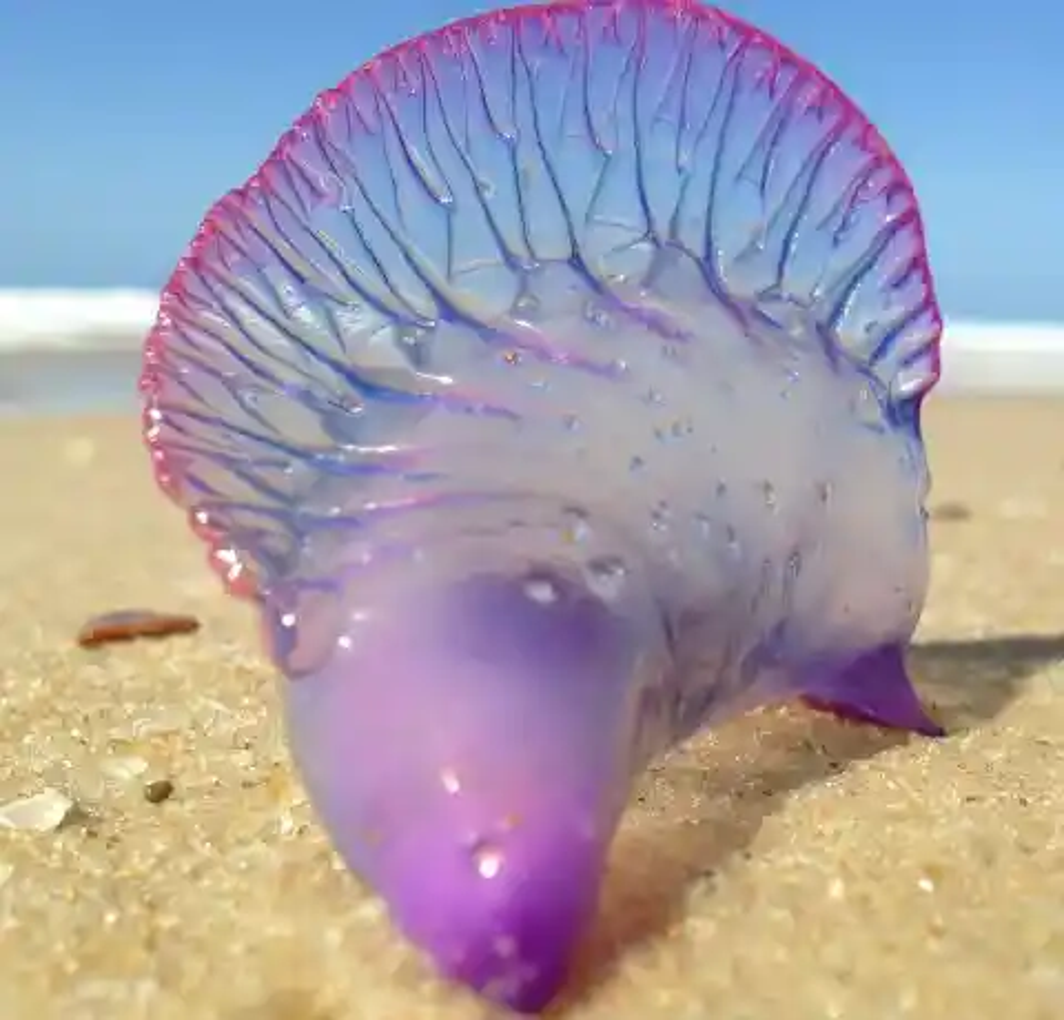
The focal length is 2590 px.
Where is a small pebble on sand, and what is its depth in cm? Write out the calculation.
Position in the image: (134, 626)
Edges: (78, 633), (198, 621)
Apparent size = sqrt((198 - 78)**2 + (633 - 621)**2) = 121 px
Actual size ~ 1.5 cm
Distance from the camera = focal length * actual size / apparent size = 2590 * 1.5 / 121 = 32.1 cm
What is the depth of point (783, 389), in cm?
23.7
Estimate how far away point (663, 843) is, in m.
0.228
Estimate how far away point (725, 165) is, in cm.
23.2
